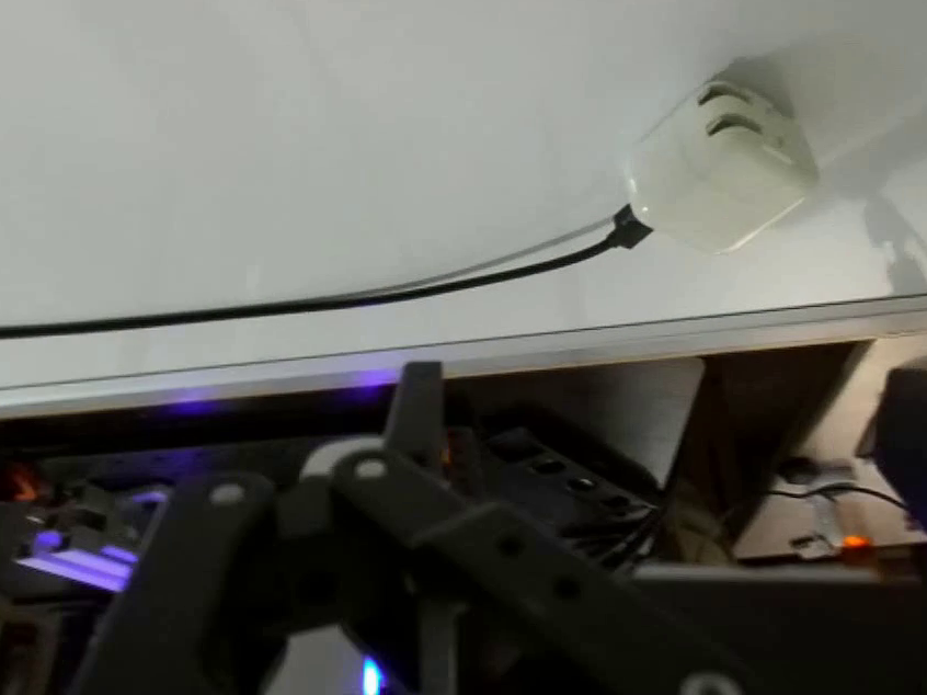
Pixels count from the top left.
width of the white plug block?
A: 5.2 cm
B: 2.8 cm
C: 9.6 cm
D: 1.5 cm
A
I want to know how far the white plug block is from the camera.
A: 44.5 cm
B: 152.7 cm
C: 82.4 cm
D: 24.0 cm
D
